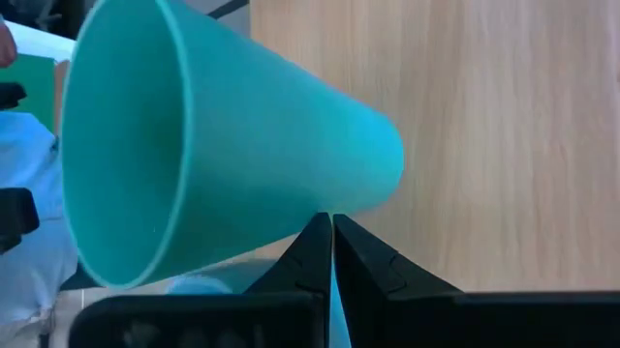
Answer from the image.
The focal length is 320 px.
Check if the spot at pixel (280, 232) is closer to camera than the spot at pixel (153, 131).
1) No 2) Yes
2
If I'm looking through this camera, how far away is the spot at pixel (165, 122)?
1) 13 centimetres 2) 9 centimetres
1
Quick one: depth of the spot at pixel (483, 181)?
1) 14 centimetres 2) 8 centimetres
1
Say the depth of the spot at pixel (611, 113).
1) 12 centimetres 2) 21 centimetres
1
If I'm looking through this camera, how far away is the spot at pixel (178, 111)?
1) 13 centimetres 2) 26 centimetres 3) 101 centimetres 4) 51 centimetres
1
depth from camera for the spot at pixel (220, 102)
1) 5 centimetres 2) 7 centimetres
2
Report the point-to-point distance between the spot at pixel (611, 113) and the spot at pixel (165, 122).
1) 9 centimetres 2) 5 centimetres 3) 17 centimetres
3
